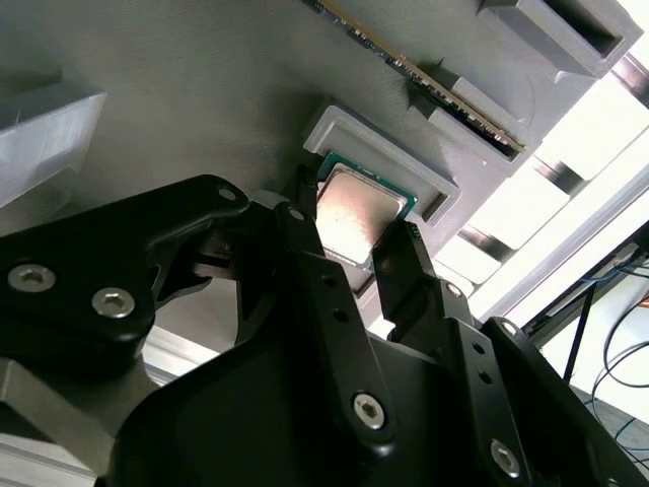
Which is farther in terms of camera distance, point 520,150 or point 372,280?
point 372,280

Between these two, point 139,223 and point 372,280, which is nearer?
point 139,223

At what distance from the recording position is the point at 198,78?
0.137m

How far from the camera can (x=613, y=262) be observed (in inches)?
35.05

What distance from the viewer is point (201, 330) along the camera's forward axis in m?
0.196

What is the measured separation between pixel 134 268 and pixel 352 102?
0.318 feet

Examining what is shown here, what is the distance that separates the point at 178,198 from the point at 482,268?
0.142m

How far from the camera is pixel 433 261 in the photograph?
18.3 centimetres

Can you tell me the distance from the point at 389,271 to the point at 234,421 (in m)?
0.095

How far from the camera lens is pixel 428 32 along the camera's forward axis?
130 mm

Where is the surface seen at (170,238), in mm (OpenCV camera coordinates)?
(-34, -1, 88)

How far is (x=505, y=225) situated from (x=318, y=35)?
0.363ft

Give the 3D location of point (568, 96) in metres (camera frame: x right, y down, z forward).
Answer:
(0.086, -0.051, 0.140)

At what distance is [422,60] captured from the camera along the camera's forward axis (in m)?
0.134

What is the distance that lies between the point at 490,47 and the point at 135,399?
14.1cm

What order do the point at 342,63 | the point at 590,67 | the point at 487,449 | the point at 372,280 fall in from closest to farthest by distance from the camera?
the point at 487,449, the point at 590,67, the point at 342,63, the point at 372,280

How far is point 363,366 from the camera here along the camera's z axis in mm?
72

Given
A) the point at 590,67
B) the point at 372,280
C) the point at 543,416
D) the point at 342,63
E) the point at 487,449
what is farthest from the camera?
the point at 372,280

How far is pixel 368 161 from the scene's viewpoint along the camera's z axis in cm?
14.1

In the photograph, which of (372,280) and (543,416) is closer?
(543,416)

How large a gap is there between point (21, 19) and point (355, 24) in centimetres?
10.8

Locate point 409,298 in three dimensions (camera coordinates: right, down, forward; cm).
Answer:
(2.8, 1.8, 12.9)

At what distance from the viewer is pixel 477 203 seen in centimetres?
16.1
